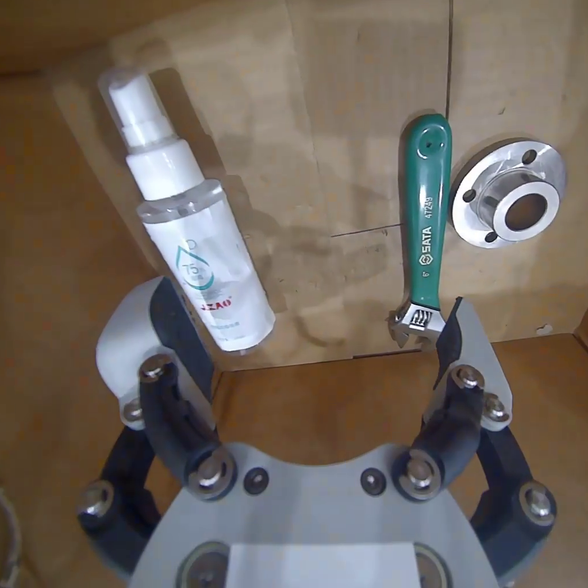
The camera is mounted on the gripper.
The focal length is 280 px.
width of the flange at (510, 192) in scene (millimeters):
57
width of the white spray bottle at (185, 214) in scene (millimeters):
37
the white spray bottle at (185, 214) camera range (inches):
4.5
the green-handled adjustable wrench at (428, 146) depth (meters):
0.124
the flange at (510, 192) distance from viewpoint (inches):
4.7
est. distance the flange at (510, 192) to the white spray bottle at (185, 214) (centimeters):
14.3
